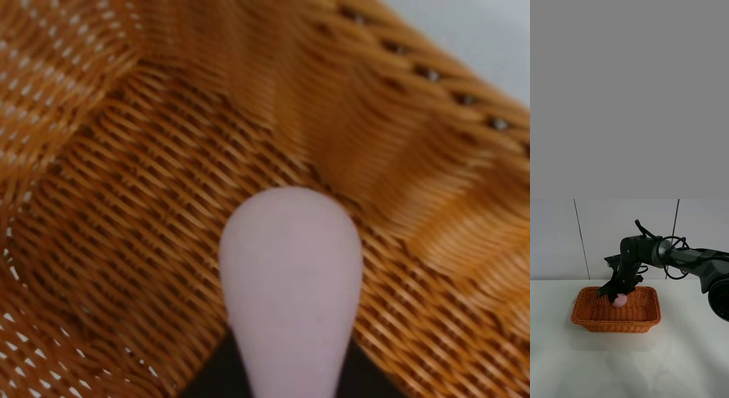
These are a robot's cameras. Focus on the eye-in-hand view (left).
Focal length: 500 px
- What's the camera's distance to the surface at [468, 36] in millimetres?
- 218 millimetres.
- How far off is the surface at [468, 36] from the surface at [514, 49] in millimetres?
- 20 millimetres.
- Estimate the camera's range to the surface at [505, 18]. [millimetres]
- 217 millimetres.
